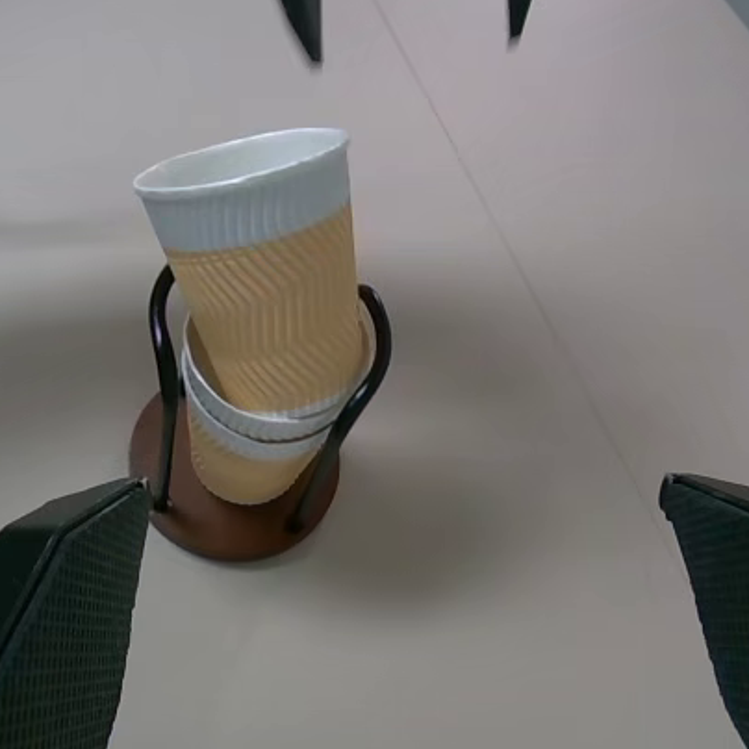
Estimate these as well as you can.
How long would the top cup at x=251, y=215 be if I held it up to a ruler? I need it in centimeters. Just the number.
9.1

Does the top cup at x=251, y=215 surpass 3 cm in width? True or false?
True.

which is deeper the holder or the top cup at x=251, y=215
holder

Say the depth of the tan paper cup at x=241, y=469. I need it in centimeters. Just the number.
29.2

